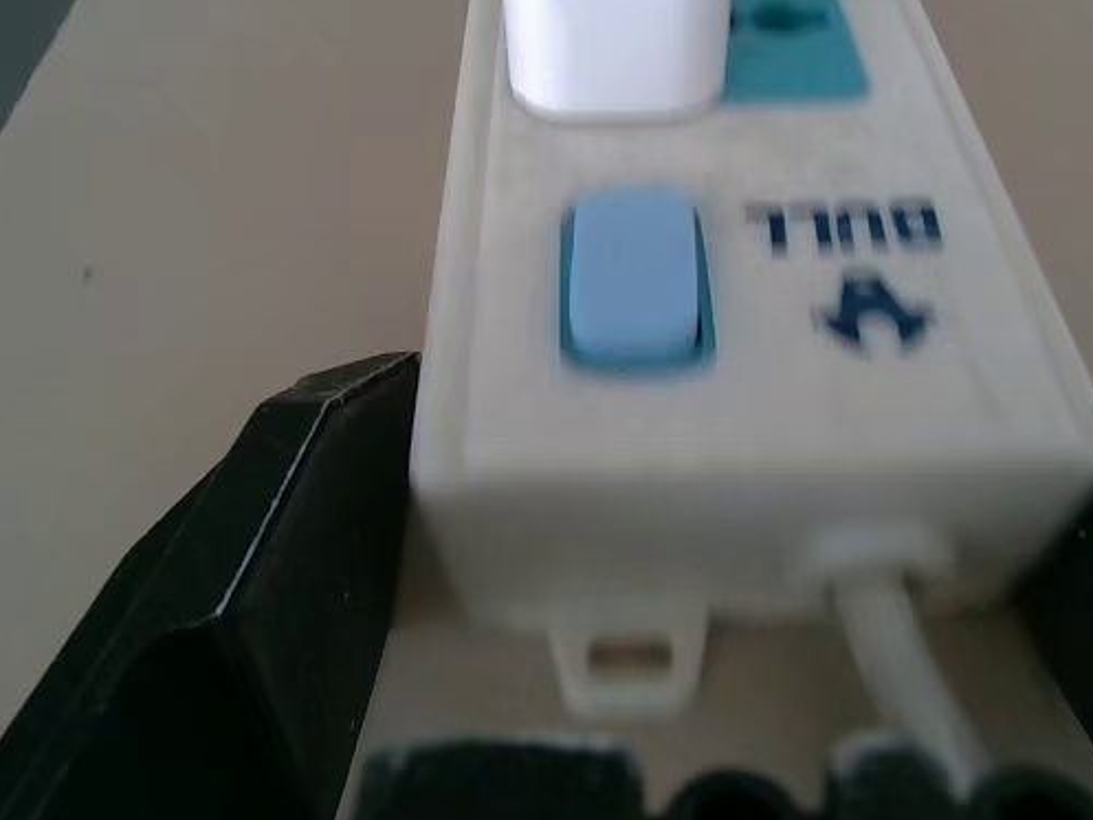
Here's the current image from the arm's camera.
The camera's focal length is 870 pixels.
The blue switch width? [meters]
0.014 metres
